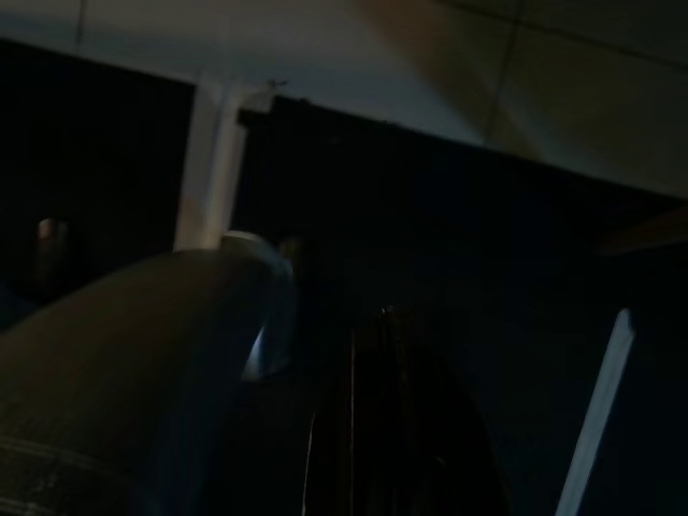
Input: depth of the surface at (354, 128)
A. 13 inches B. 24 inches
Output: B. 24 inches
Input: depth of the surface at (460, 117)
A. 39 inches B. 24 inches C. 64 inches D. 15 inches
Output: B. 24 inches
Input: depth of the surface at (384, 323)
A. 4 inches B. 8 inches
Output: A. 4 inches
Input: depth of the surface at (485, 76)
A. 24 inches B. 14 inches C. 41 inches
Output: A. 24 inches
Input: depth of the surface at (210, 197)
A. 12 inches B. 24 inches
Output: B. 24 inches
Input: depth of the surface at (588, 439)
A. 26 inches B. 8 inches C. 48 inches D. 14 inches
Output: A. 26 inches
Input: Estimate the real-world distance between the surface at (485, 76) and the surface at (210, 197).
A. 17 inches B. 31 inches
Output: A. 17 inches
Input: Quick one: depth of the surface at (475, 126)?
A. 9 inches B. 14 inches C. 24 inches
Output: C. 24 inches
